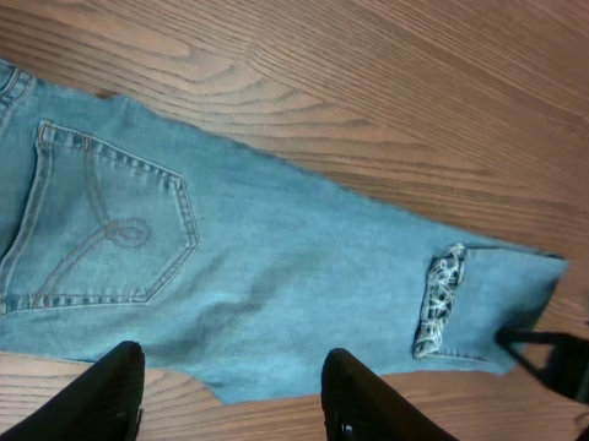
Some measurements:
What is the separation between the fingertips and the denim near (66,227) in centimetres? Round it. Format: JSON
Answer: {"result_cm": 24}
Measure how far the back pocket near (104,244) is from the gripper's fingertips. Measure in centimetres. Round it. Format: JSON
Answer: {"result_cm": 24}
